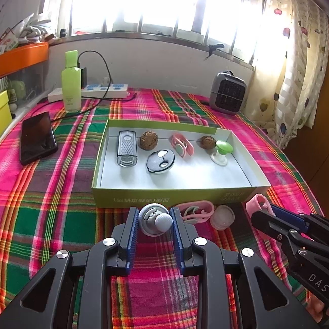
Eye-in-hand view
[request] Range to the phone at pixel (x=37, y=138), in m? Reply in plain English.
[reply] About 0.212 m from the camera.
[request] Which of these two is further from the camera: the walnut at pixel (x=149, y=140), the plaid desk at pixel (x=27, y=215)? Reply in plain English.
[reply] The walnut is the more distant one.
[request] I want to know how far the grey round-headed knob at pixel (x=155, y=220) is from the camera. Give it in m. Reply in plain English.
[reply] The camera is 0.098 m from the grey round-headed knob at pixel (x=155, y=220).
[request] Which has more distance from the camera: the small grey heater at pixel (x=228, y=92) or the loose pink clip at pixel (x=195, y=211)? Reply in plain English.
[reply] My answer is the small grey heater.
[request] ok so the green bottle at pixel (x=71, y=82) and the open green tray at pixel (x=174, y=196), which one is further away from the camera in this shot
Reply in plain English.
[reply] The green bottle is the more distant one.
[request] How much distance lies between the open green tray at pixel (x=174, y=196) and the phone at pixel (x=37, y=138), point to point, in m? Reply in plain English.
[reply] Approximately 0.259 m.
